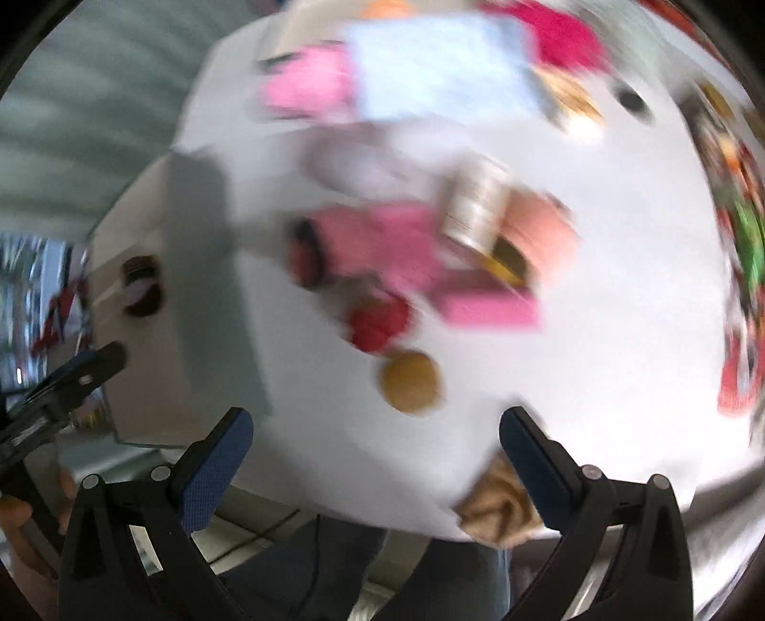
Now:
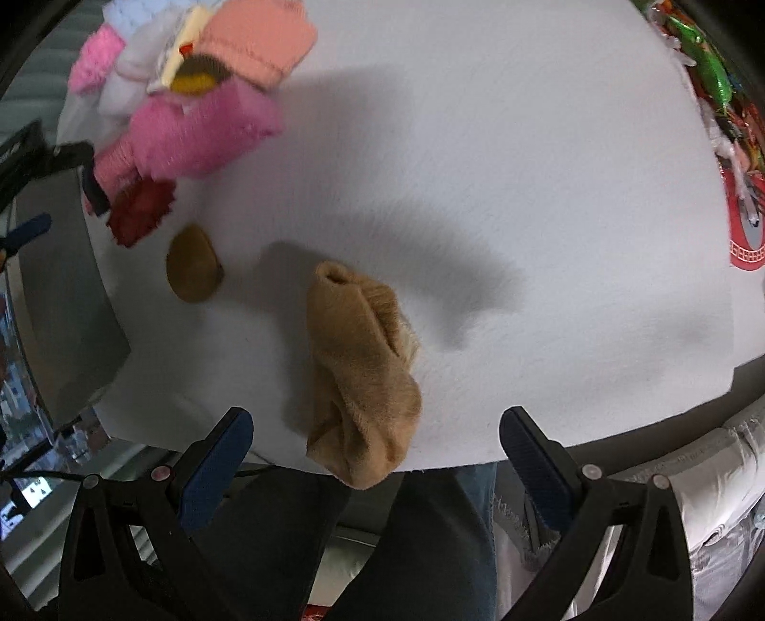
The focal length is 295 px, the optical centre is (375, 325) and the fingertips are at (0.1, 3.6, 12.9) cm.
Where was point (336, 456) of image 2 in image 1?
[494, 529]
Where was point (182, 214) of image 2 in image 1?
[416, 343]
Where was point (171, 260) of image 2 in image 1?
[394, 373]
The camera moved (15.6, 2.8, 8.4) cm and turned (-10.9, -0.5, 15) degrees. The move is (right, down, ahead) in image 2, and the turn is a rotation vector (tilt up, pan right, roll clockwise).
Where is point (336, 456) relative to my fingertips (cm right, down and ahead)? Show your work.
In image 1: (494, 529)
Lens distortion: too large to triangulate
Depth ≈ 14.7 cm
Right of the camera ≈ -2.1 cm
Down from the camera ≈ 7.1 cm
From the fingertips = (right, down, depth) − fingertips = (-2.1, 7.1, 14.7) − (0.1, 3.6, 12.9) = (-2.2, 3.5, 1.8) cm
Is that point where the fingertips would close? no
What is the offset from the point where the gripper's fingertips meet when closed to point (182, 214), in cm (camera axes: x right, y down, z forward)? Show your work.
In image 1: (416, 343)
Lens distortion: too large to triangulate
Depth ≈ 16.4 cm
Right of the camera ≈ -13.6 cm
Down from the camera ≈ -7.8 cm
From the fingertips = (right, down, depth) − fingertips = (-13.6, -7.8, 16.4) − (0.1, 3.6, 12.9) = (-13.7, -11.4, 3.5) cm
Is that point where the fingertips would close? no
